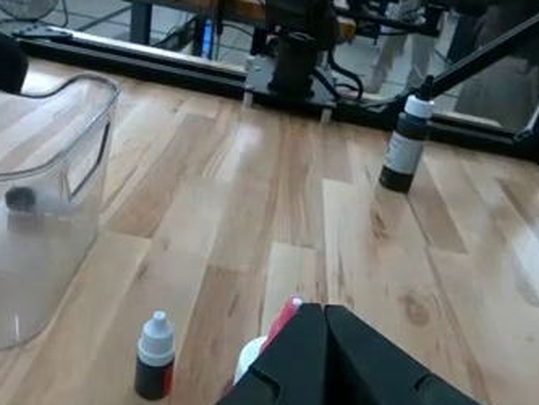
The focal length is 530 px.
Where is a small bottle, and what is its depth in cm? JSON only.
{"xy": [410, 136], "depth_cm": 53.1}
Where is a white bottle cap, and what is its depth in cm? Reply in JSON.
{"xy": [157, 331], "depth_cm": 25.4}
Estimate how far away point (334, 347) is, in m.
0.085
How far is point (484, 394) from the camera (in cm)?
32.1
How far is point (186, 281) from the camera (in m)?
0.358
